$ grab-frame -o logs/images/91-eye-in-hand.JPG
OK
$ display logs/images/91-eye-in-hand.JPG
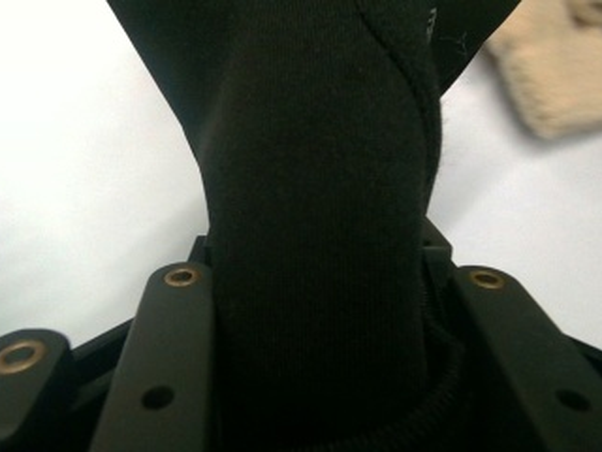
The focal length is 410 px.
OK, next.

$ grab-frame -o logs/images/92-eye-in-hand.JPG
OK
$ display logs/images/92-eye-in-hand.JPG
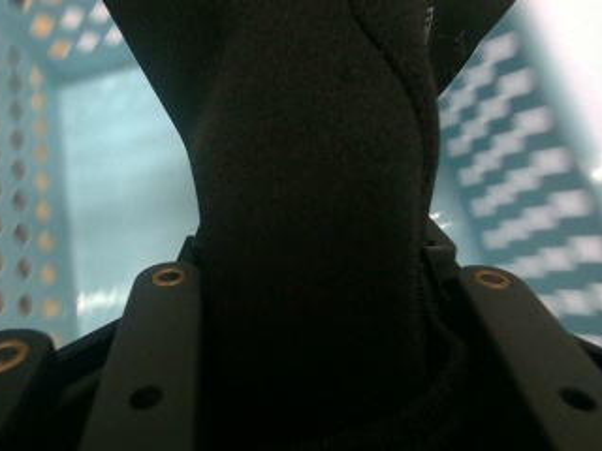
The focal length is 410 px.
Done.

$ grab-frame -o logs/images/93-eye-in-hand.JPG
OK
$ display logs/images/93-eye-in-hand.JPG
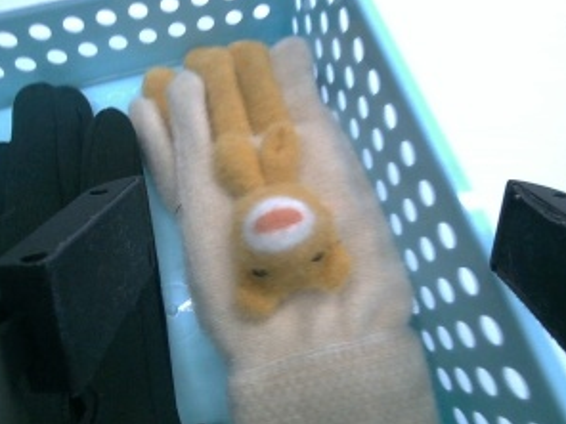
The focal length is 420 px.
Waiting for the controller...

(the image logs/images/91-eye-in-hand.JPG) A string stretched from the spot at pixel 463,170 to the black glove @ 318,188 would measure 0.183 meters.
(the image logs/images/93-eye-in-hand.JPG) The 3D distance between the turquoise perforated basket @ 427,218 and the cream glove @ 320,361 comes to 0.060 meters.
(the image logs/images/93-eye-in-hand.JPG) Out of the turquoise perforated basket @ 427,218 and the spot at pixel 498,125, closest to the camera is the turquoise perforated basket @ 427,218.
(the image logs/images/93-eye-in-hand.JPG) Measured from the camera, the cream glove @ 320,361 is 0.138 meters away.
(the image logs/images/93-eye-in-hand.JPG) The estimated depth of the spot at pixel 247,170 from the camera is 0.153 meters.
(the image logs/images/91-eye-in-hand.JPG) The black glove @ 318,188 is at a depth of 0.063 meters.
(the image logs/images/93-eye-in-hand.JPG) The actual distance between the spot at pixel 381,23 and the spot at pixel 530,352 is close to 0.110 meters.
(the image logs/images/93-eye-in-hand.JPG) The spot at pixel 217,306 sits 0.143 meters from the camera.
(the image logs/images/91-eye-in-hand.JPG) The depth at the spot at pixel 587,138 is 0.234 meters.
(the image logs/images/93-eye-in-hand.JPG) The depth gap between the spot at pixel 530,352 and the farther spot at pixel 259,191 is 0.041 meters.
